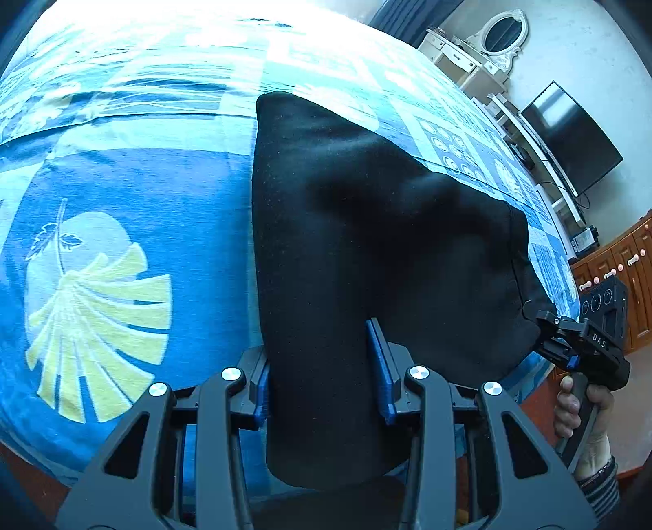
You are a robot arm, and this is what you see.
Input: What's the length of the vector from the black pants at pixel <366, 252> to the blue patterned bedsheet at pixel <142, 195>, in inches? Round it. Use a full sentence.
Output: The segment joining the black pants at pixel <366, 252> and the blue patterned bedsheet at pixel <142, 195> has a length of 6 in.
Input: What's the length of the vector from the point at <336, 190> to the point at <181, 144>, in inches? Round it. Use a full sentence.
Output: The segment joining the point at <336, 190> and the point at <181, 144> has a length of 6 in.
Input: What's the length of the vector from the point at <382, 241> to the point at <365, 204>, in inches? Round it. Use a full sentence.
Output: The segment joining the point at <382, 241> and the point at <365, 204> has a length of 1 in.
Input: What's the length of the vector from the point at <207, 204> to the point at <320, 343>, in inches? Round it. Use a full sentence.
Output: The segment joining the point at <207, 204> and the point at <320, 343> has a length of 5 in.
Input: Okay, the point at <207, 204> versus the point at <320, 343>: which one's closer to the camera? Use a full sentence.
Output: Between the point at <207, 204> and the point at <320, 343>, the one more in the foreground is the point at <320, 343>.
